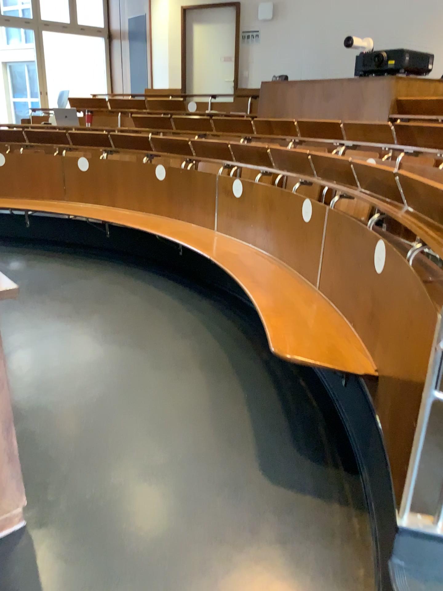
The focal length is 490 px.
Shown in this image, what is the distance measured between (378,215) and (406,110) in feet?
8.75

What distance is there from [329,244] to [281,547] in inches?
63.1

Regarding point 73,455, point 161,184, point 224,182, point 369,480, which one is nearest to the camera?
point 369,480

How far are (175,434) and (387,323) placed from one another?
1.18 metres

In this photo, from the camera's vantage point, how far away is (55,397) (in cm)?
272

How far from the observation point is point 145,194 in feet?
16.3

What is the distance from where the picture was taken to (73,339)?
3443 mm

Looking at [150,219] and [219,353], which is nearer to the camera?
[219,353]

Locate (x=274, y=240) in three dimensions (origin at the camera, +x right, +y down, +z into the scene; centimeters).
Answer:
(39, -35, 352)

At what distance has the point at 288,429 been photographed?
98.2 inches

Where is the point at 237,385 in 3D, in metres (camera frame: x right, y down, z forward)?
(0.10, 0.57, 2.89)

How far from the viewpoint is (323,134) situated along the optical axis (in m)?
4.69

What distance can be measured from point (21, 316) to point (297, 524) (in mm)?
2726

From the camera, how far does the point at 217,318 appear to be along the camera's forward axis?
386 cm

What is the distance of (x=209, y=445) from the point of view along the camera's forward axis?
2361 mm

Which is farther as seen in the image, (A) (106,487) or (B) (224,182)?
(B) (224,182)

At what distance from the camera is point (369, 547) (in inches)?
70.0

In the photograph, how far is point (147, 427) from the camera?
8.16ft

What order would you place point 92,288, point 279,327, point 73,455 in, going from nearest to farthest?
point 73,455 → point 279,327 → point 92,288

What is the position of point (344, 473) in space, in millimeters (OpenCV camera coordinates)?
(551, 824, 2195)

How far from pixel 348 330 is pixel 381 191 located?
0.72 metres

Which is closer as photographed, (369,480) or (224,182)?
(369,480)

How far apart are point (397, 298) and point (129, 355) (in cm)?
193
